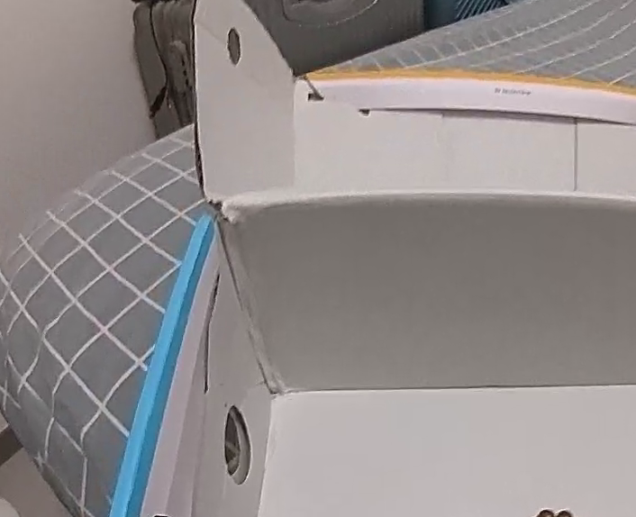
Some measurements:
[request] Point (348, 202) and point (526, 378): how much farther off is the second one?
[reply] 2.2 inches
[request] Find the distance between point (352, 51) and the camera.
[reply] 33.8 inches
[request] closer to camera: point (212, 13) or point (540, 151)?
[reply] Point (212, 13)
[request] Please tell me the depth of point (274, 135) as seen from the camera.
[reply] 14.2 inches
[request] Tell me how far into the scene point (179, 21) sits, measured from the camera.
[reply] 28.3 inches
